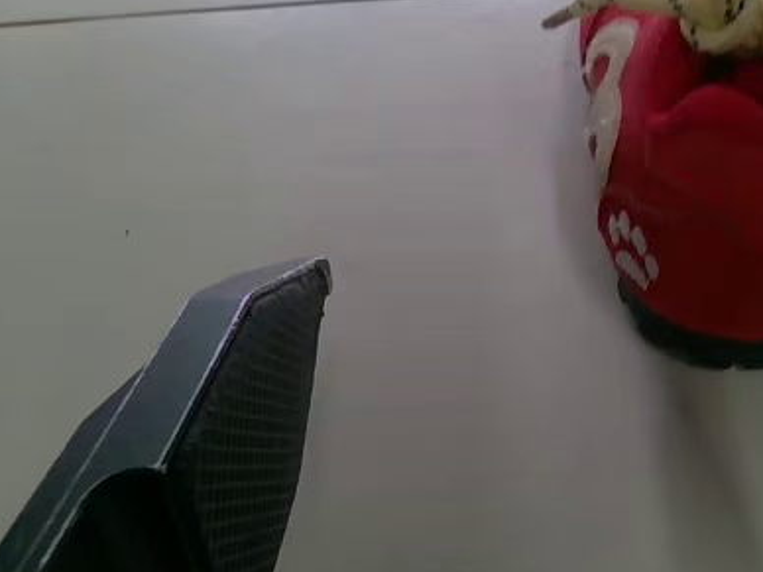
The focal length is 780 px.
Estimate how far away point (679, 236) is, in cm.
15.1
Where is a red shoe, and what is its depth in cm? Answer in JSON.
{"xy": [746, 171], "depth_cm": 13.7}
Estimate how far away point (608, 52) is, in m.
0.175
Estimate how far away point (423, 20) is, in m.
0.274
